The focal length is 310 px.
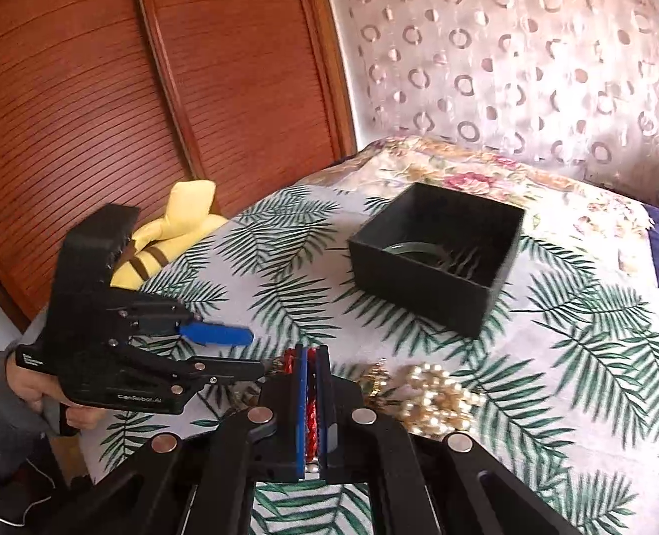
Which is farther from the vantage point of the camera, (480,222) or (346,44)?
(346,44)

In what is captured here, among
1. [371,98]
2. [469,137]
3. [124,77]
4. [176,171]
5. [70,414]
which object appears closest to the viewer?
[70,414]

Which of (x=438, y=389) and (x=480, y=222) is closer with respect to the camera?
(x=438, y=389)

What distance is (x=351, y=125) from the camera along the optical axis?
2.24 meters

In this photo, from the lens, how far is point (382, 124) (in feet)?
7.01

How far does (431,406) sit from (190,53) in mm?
1042

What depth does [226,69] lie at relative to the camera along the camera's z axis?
32.60 inches

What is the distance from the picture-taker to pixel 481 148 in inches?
70.27

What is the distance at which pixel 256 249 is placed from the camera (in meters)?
0.38

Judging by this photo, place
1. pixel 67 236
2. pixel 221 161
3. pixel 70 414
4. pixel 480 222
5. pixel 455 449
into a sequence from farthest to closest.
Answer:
1. pixel 221 161
2. pixel 480 222
3. pixel 70 414
4. pixel 67 236
5. pixel 455 449

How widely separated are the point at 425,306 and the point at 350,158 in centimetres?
123.4

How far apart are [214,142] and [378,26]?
162.6 centimetres

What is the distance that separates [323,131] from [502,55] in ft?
4.15

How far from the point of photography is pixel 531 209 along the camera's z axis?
2.793ft

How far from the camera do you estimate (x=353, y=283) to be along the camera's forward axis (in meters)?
0.30

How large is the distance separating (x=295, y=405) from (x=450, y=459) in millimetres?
47

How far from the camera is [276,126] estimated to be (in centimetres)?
108.1

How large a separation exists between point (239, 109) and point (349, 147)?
0.67 metres

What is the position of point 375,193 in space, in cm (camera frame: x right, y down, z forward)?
(15.7, -24.8, 100.5)

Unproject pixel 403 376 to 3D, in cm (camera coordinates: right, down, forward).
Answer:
(5.5, 7.9, 21.1)

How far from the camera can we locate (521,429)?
6.06 inches

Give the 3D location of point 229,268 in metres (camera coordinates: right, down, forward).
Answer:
(-0.122, 0.000, 0.359)

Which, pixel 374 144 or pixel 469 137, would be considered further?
pixel 469 137
